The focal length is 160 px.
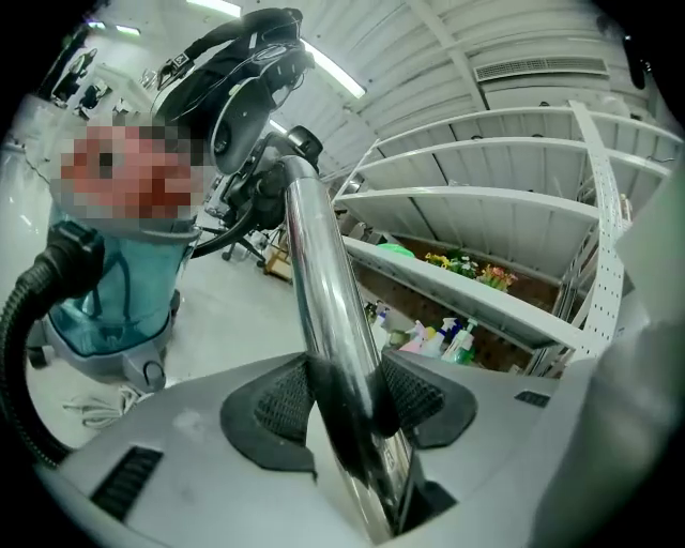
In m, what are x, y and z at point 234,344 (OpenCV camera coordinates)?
(-0.386, 0.246, 0.472)

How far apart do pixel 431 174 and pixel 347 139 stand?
310.9 centimetres

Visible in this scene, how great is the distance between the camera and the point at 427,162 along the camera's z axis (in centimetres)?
99.1

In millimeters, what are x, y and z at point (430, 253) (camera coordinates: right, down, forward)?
(729, -176, 1291)

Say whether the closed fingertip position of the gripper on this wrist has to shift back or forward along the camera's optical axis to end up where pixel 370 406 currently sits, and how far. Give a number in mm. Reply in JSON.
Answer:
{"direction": "back", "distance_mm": 33}

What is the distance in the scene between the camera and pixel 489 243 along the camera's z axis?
0.790 m

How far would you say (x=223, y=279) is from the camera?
2.600 ft

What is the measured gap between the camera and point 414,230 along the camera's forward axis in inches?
51.34

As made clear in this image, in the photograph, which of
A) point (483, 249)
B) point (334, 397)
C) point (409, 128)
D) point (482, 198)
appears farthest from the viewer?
point (409, 128)

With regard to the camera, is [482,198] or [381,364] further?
[482,198]

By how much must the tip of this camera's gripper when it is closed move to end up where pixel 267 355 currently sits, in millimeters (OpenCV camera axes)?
(-297, 249, 411)

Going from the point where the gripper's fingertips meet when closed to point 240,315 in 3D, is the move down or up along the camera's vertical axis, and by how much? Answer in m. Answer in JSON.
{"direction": "down", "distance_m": 0.133}

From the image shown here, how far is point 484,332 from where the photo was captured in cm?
78.3

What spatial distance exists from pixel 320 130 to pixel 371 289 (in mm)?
4052

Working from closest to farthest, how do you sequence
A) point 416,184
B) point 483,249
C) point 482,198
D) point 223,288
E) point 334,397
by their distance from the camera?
point 334,397 < point 482,198 < point 223,288 < point 483,249 < point 416,184

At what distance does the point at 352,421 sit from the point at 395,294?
4.546ft

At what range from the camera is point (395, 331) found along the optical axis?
790 mm

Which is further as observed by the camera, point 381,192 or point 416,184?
point 416,184

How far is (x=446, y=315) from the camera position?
101.0 centimetres

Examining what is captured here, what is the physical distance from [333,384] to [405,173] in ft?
5.318

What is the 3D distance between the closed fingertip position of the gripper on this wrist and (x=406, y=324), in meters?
1.240

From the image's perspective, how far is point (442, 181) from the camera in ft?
3.561

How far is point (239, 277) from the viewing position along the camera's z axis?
95.0 centimetres

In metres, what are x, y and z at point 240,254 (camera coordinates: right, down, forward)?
(-1.006, -0.185, 1.377)

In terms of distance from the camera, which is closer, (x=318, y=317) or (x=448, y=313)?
(x=318, y=317)

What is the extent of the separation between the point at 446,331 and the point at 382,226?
1.315m

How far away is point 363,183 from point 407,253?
4.904 feet
